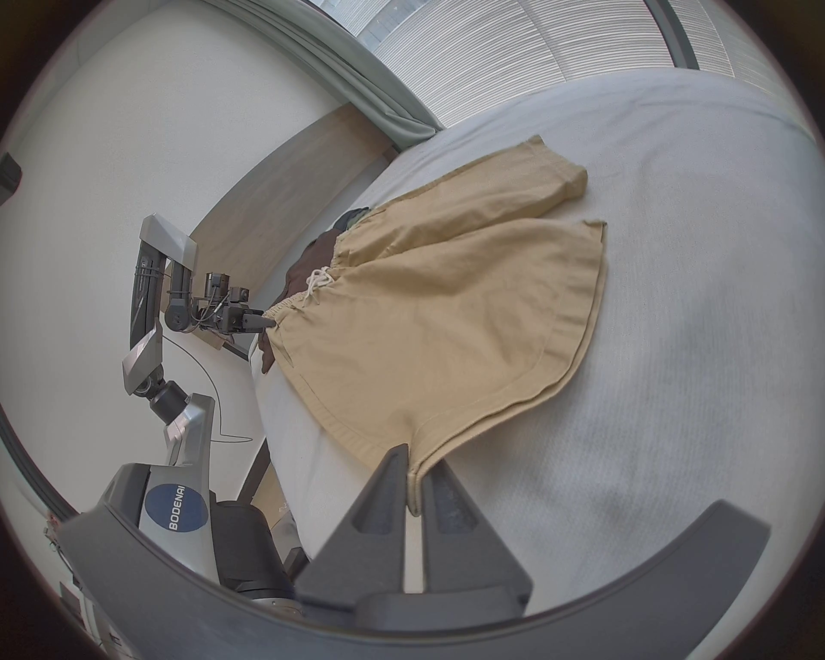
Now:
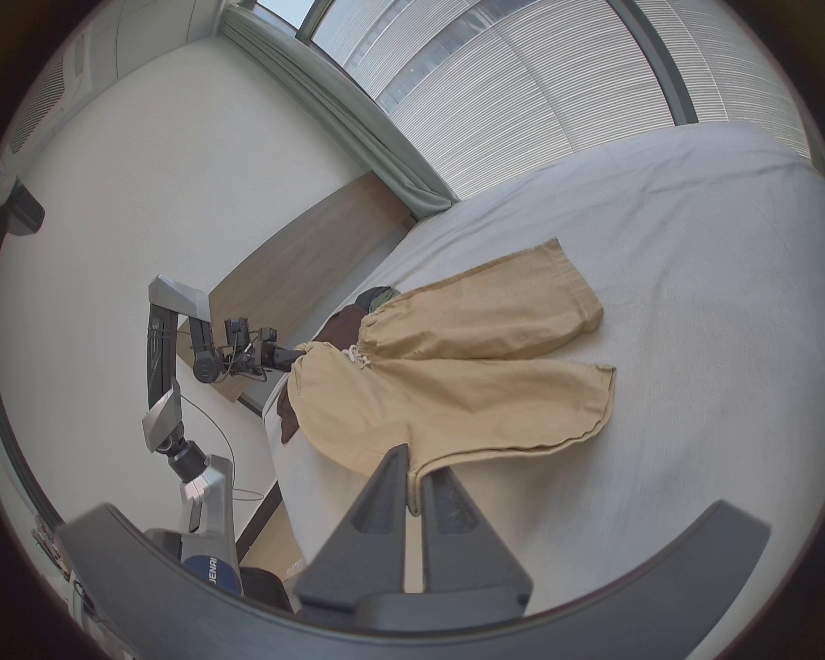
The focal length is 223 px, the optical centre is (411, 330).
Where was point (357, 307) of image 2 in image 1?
[333, 230]
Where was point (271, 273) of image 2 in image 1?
[246, 212]
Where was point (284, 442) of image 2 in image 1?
[264, 372]
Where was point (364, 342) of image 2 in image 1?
[337, 256]
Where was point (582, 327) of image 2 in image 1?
[565, 191]
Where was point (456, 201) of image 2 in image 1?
[442, 129]
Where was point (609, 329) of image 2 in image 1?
[597, 196]
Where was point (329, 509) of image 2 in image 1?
[298, 421]
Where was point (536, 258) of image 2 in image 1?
[517, 152]
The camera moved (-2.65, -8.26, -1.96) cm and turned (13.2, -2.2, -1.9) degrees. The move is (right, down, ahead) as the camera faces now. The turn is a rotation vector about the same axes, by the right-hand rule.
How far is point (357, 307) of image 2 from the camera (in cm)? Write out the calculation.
Same point in image 1: (333, 230)
Lens distortion: too large to triangulate
Depth by eye ~ 67.7 cm
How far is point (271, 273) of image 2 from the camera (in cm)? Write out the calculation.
Same point in image 1: (246, 212)
Lens distortion: too large to triangulate
Depth by eye ~ 91.5 cm
